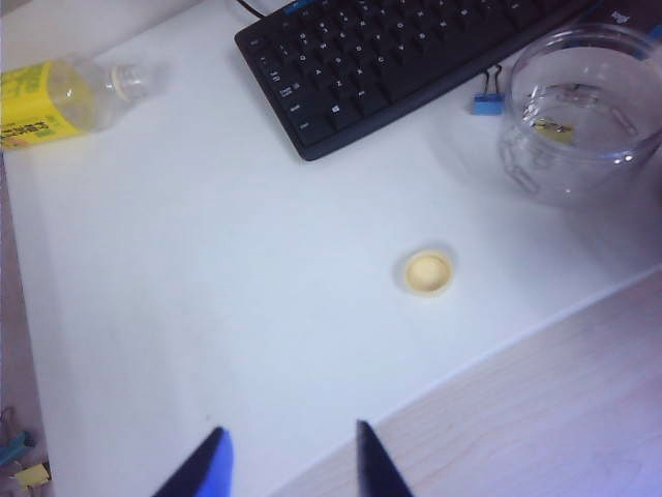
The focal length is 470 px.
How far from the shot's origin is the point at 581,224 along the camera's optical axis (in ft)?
1.058

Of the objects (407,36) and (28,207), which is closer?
(407,36)

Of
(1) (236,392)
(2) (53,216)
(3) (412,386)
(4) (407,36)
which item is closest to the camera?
(3) (412,386)

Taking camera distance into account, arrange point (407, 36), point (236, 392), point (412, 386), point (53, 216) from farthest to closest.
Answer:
point (53, 216), point (407, 36), point (236, 392), point (412, 386)

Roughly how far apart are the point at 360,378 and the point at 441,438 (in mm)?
84

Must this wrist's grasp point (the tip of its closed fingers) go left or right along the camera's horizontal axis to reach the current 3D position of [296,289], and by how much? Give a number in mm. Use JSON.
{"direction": "left", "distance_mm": 23}

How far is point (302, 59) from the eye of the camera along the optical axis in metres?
0.393

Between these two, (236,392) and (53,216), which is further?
(53,216)

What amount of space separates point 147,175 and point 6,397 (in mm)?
237

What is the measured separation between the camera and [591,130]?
346 mm

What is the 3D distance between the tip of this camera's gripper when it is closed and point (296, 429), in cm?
23.0

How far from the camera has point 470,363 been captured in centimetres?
30.3

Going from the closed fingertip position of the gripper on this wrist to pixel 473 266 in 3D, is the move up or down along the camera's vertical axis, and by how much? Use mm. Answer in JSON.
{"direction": "up", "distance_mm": 26}

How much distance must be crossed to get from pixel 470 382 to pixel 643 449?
0.387ft

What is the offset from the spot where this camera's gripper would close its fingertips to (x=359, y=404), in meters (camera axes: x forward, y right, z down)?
(0.213, 0.022, 0.063)

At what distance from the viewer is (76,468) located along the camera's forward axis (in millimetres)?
330

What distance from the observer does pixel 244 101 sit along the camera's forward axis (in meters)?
0.430

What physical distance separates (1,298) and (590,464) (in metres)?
0.533

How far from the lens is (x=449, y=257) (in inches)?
13.11

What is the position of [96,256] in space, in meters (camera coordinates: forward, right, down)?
(0.397, -0.204, 0.005)

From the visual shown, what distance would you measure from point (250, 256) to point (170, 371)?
0.334 ft

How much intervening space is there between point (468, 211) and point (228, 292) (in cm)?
19.0

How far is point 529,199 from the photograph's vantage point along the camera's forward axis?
0.337 metres

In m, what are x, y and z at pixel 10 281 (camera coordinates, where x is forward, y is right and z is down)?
(0.473, -0.330, 0.031)

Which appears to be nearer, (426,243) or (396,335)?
(396,335)

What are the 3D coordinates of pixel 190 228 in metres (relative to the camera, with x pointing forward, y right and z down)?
(0.388, -0.123, -0.018)

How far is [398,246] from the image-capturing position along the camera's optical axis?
0.344 metres
